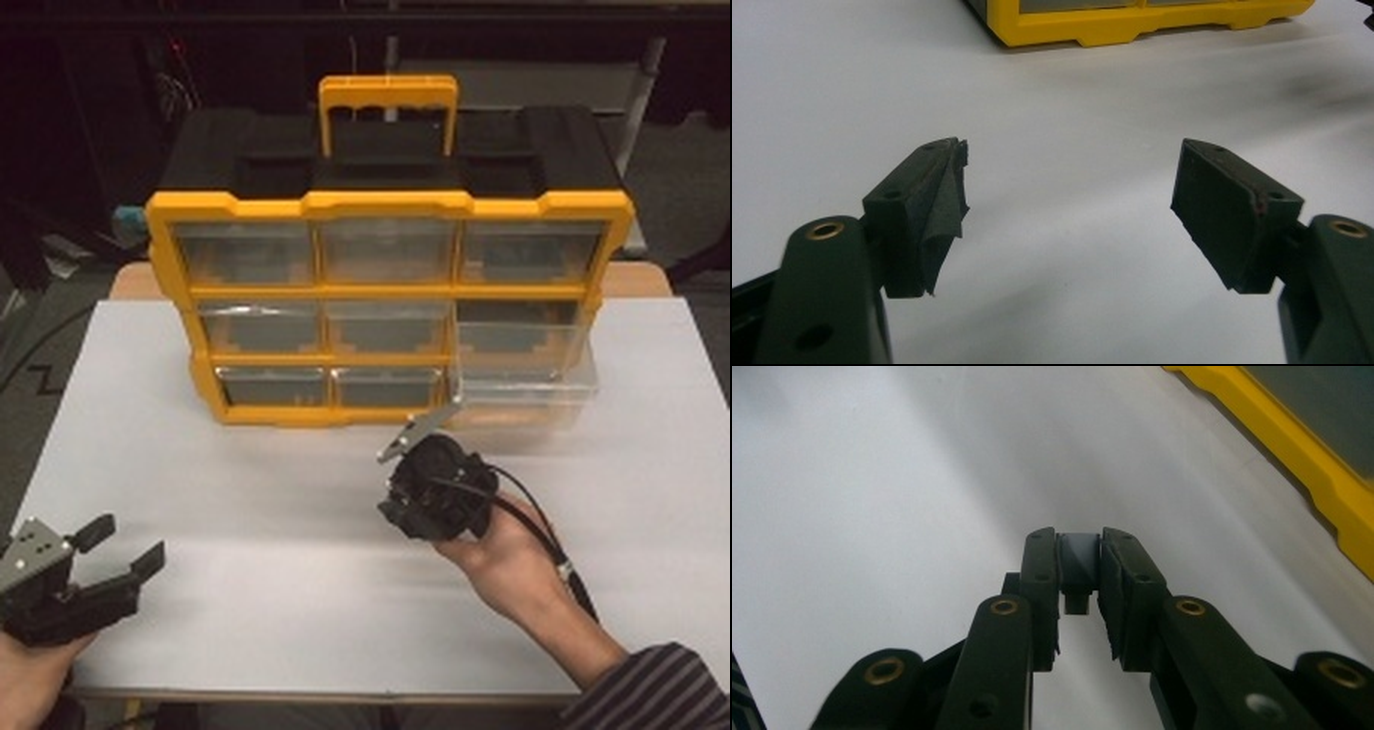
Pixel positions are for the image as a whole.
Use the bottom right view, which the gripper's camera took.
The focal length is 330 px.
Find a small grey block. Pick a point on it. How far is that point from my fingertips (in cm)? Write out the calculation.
Where the fingertips would meet: pixel (1078, 567), depth ≈ 11.2 cm
Small grey block: pixel (1079, 562), depth ≈ 9.5 cm
Forward = object depth − fingertip depth = 9.5 − 11.2 = -1.7 cm
Right of the fingertips ≈ -0.1 cm
Down from the fingertips ≈ -0.2 cm
Straight-line distance = √(forward² + right² + down²) = √((-1.7)² + (-0.1)² + (-0.2)²) = 1.7 cm
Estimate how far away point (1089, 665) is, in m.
0.162
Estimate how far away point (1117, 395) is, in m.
0.202
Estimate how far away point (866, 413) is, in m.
0.196
